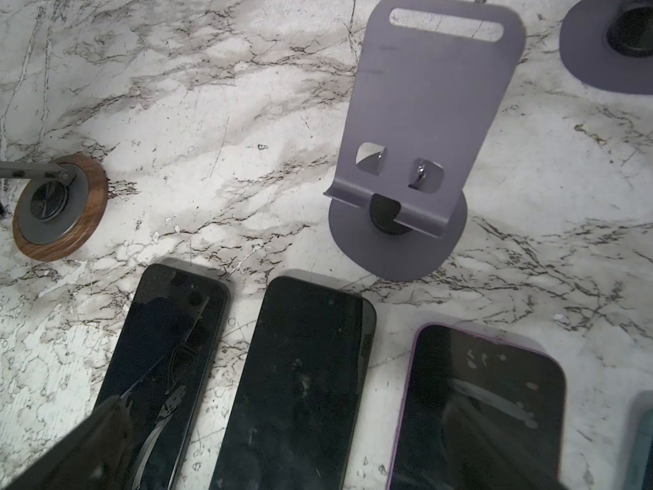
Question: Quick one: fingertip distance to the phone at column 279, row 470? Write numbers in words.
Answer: one hundred eleven millimetres

